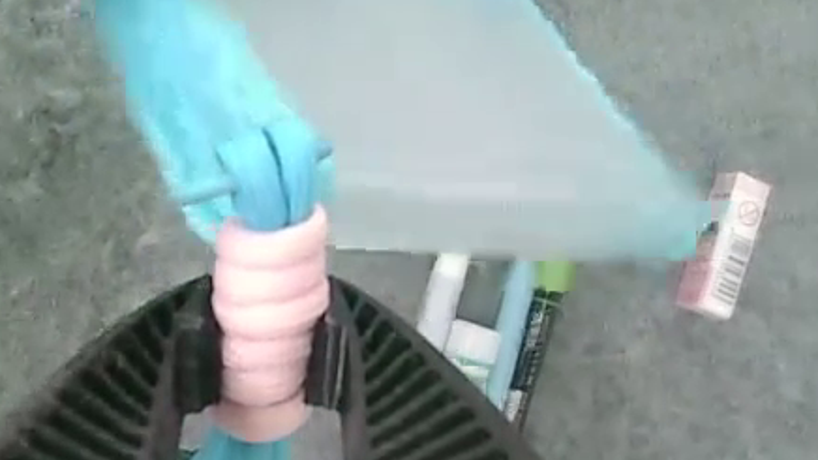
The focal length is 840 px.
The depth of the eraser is 358 mm.
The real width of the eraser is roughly 25 mm.
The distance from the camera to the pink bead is 118 mm.
